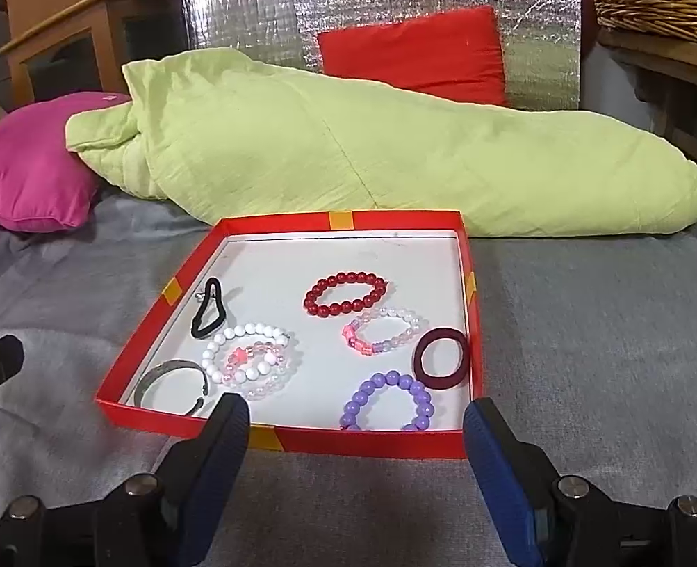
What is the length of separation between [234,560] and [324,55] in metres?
0.999

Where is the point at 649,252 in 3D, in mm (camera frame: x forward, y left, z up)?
(385, -330, 35)

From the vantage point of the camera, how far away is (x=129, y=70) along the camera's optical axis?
20.34 inches

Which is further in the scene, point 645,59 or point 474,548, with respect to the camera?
point 645,59

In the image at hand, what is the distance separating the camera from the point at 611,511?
63 millimetres

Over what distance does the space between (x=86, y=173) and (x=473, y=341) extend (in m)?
0.599

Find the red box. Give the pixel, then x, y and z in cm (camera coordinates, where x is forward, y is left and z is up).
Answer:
(290, 440), at (24.0, 3.4, -9.2)

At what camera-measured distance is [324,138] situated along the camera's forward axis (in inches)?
17.88

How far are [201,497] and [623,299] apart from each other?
1.248 ft

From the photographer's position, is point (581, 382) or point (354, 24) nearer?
point (581, 382)

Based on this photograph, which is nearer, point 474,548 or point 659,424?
point 474,548

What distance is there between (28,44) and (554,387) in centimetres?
132.1

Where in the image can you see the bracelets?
(346,293)

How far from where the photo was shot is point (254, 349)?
0.323 m

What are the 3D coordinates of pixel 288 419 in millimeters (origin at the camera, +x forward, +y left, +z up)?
(268, 39, -89)

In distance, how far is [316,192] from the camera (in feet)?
1.559

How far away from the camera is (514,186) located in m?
0.413

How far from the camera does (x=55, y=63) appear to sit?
0.820 m

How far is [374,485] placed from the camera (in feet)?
0.735
